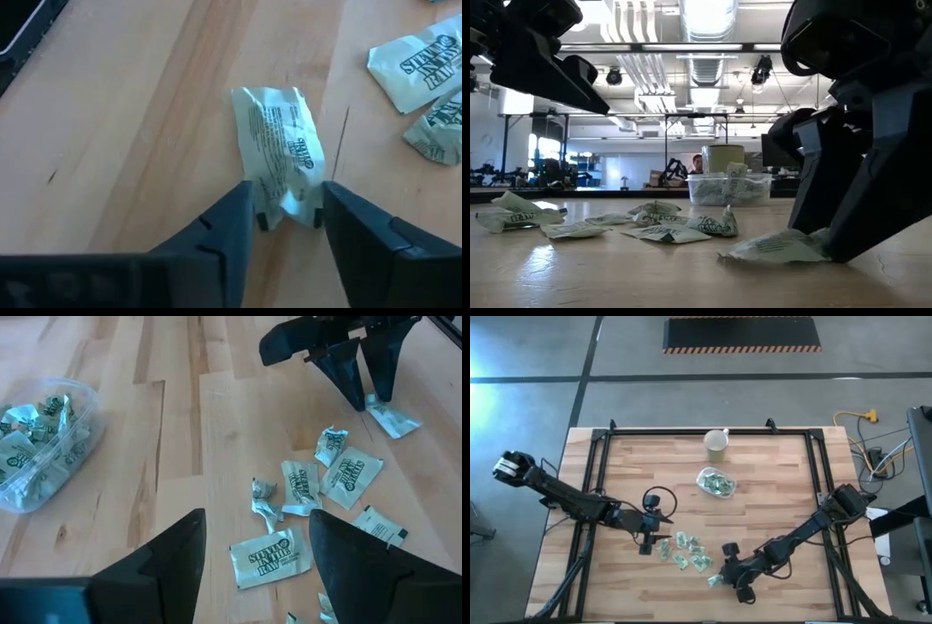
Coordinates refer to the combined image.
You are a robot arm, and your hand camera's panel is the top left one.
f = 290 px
the packet at (x=289, y=201) - width - 3.1 cm
max dimension of the packet at (x=289, y=201) - 5.4 cm
the packet at (x=289, y=201) z-depth - 10.1 cm
